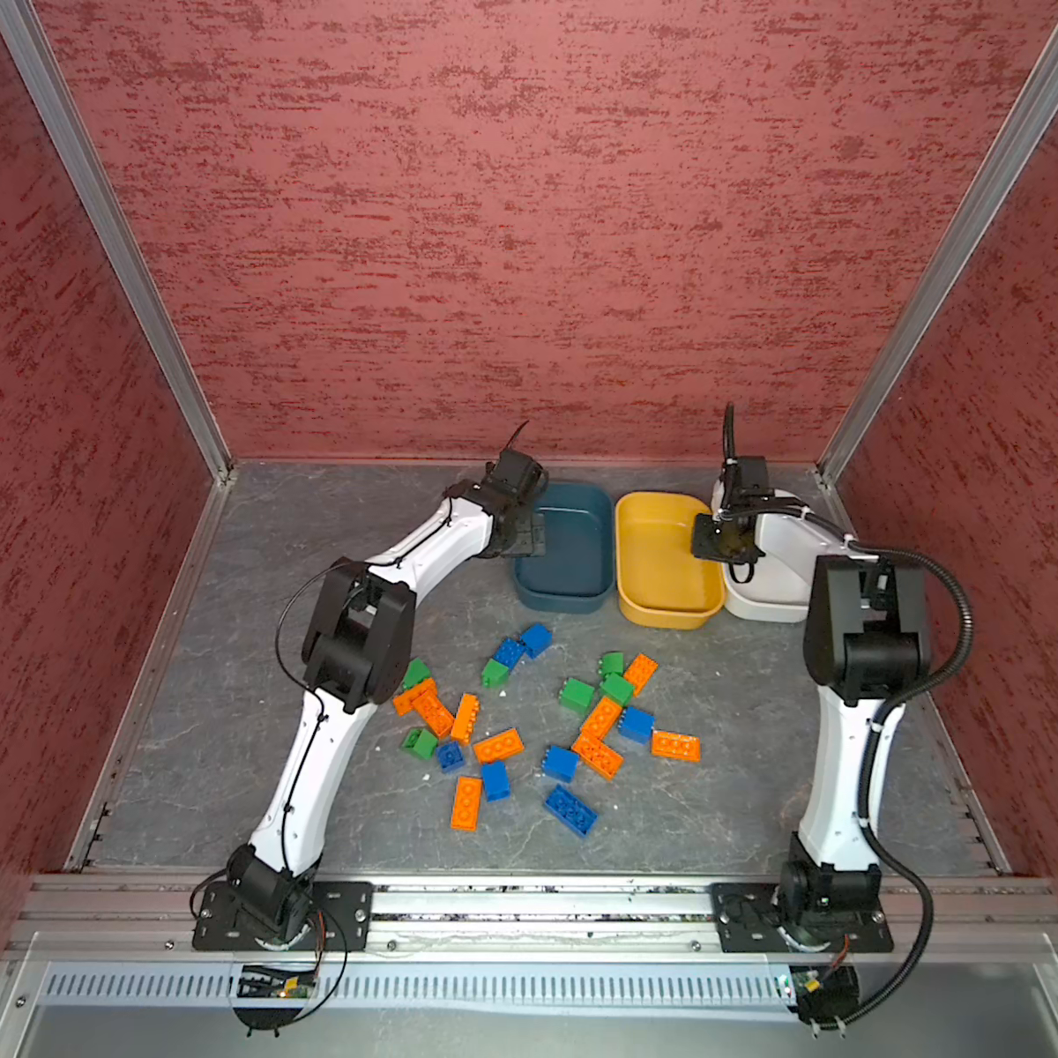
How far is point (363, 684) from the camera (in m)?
0.62
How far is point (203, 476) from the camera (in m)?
1.24
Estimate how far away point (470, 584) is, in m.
1.07
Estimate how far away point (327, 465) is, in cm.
124.3
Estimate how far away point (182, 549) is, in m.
1.17
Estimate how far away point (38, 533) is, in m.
0.79
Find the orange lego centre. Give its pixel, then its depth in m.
(490, 751), 0.883 m
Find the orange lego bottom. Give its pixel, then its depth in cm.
(466, 797), 84.3 cm
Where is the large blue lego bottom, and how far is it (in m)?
(562, 802), 0.846 m
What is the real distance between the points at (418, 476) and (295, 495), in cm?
23.1
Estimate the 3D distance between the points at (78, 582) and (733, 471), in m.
0.90
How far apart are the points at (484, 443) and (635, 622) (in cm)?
45.9
